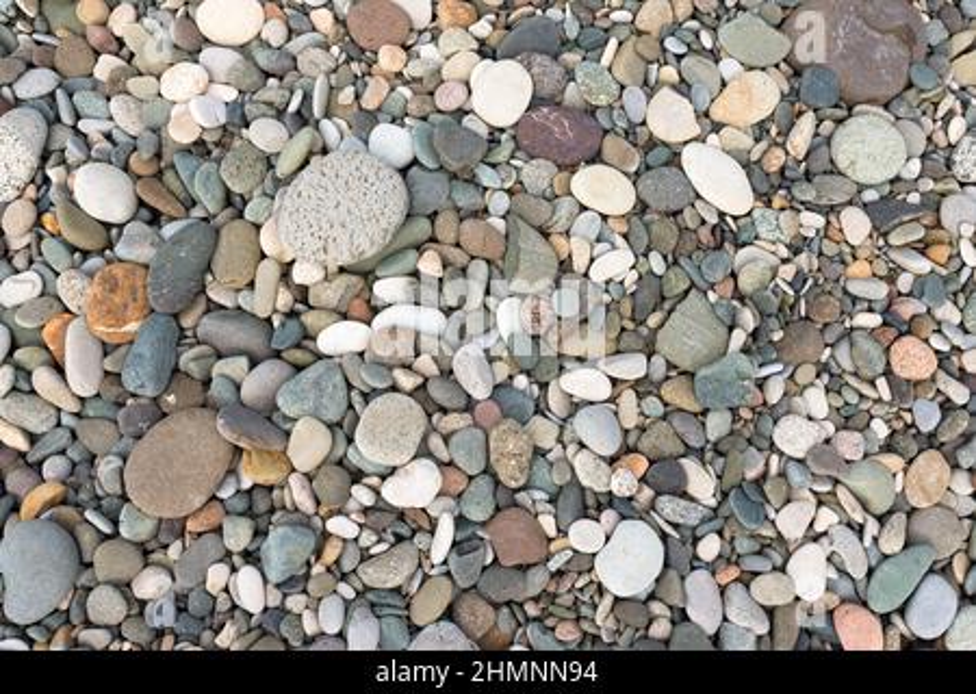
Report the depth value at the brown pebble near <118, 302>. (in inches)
Looks like 35.9 inches.

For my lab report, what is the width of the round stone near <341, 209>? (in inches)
About 3.2 inches.

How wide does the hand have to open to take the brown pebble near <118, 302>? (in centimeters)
3.8 centimeters wide.

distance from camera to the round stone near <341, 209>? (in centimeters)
90.4 centimeters from the camera.

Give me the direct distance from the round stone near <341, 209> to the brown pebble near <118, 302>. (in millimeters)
Around 149 millimeters.

